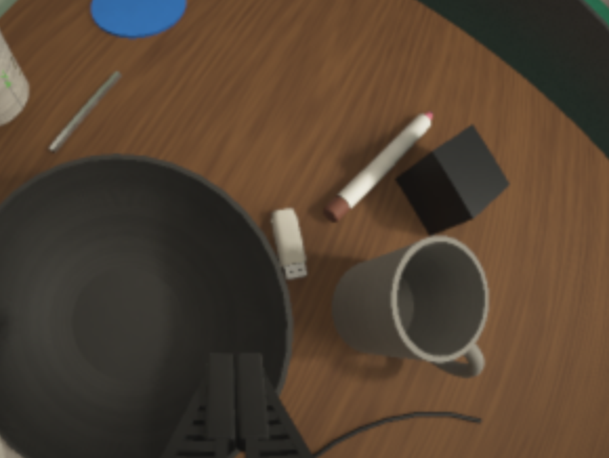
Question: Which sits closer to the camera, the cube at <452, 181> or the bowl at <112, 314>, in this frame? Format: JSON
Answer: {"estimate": "bowl"}

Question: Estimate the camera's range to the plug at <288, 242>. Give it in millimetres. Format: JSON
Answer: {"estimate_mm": 255}

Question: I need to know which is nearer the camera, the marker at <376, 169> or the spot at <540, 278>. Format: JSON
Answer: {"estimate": "marker at <376, 169>"}

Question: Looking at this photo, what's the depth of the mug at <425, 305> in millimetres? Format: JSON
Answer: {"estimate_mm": 264}

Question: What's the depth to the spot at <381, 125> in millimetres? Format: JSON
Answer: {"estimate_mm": 313}

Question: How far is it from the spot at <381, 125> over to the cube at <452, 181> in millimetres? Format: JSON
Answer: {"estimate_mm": 90}

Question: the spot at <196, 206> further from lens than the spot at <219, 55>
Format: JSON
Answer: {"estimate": false}

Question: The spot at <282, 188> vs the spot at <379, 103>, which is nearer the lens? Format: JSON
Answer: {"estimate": "spot at <282, 188>"}

